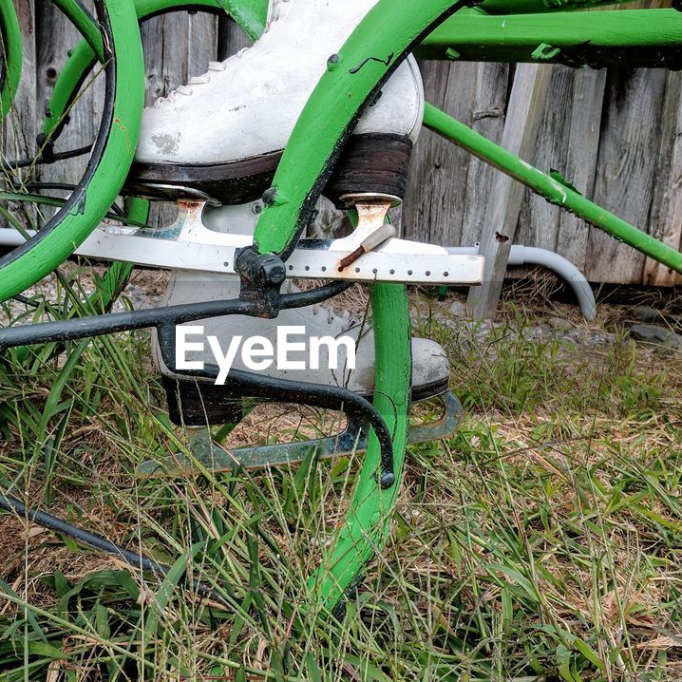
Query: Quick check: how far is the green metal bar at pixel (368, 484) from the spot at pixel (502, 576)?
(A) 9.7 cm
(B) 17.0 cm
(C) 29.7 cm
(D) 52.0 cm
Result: B
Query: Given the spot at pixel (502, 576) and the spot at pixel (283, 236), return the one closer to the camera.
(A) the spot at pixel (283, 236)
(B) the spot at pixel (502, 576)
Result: A
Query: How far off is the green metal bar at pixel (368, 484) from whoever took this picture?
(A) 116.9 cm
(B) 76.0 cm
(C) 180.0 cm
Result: A
